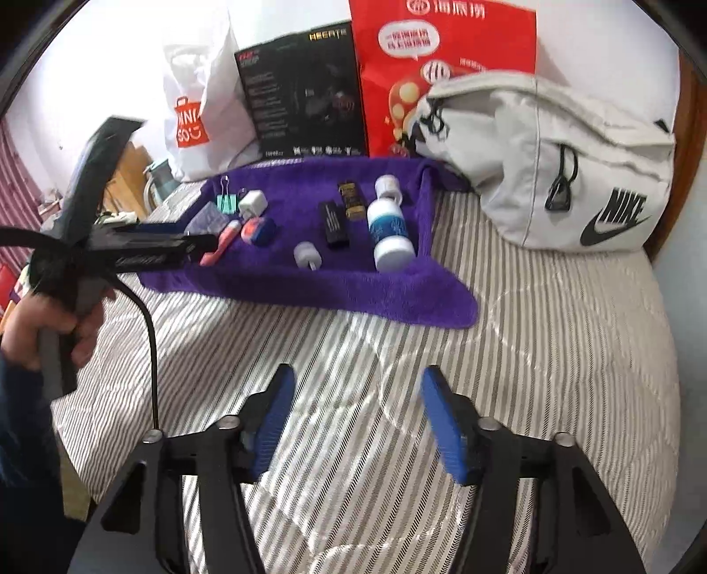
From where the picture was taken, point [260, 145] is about 42.8 cm away.
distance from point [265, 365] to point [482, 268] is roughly 21.9 cm
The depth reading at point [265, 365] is 21.3 cm.
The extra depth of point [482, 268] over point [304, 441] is 7.2 cm.
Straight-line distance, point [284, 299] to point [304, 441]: 12.5 cm.
